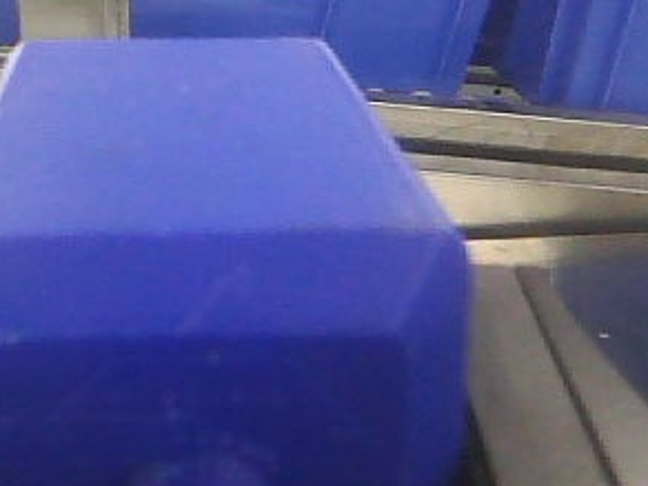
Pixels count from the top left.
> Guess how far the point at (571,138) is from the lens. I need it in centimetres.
about 80.2 cm
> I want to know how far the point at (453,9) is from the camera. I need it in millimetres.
about 813 mm
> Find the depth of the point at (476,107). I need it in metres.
about 0.777 m
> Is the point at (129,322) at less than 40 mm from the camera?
no
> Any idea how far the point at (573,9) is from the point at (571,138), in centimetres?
about 9.1 cm
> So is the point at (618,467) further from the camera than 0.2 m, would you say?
no
